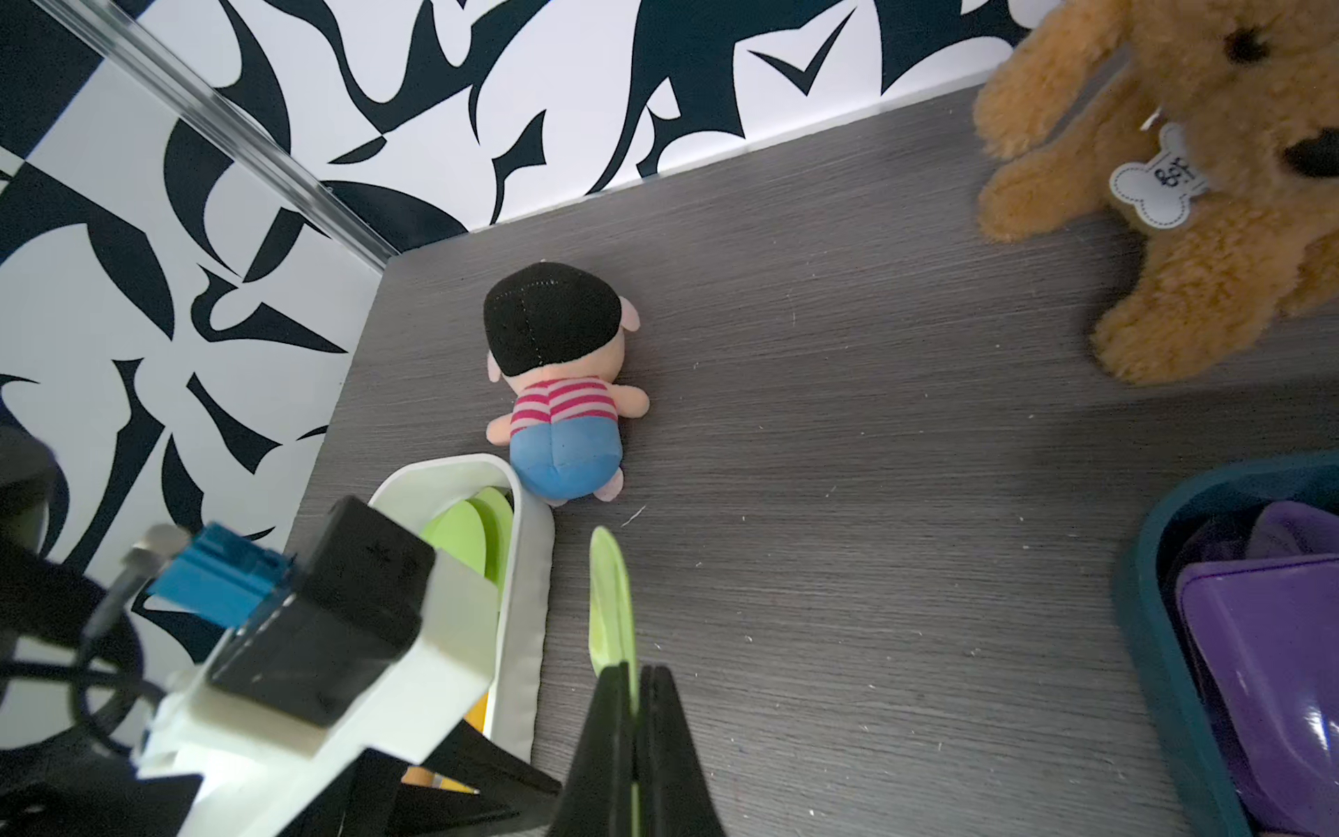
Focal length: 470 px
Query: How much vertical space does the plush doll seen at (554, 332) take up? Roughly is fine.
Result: It's 11 centimeters tall.
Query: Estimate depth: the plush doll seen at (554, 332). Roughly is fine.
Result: Roughly 34 centimeters from the viewpoint.
